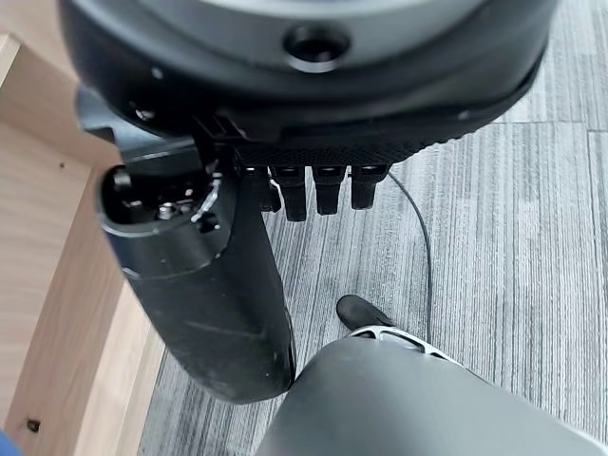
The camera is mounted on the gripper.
- Say how far the surface at 29,427 is from the surface at 47,417.
- Around 1.5 inches.
- Say how far the surface at 150,265 is from the surface at 105,115.
- Around 1.2 inches.
- Say how far the surface at 267,102 is from the surface at 207,278.
- Around 1.5 inches.
- Check whether the distance from the camera to the surface at 278,162 exceeds 6 inches.
- Nope.
- Relative to the camera, is the surface at 29,427 farther off than the surface at 150,265?
- Yep.
- How far is the surface at 207,278 from me, looking through this camera?
- Around 2.5 inches.
- How far into the scene is the surface at 105,115, counting from the camera?
- Around 2.2 inches.
- What depth would a depth sensor at the camera report for the surface at 47,417?
- Around 15.7 inches.
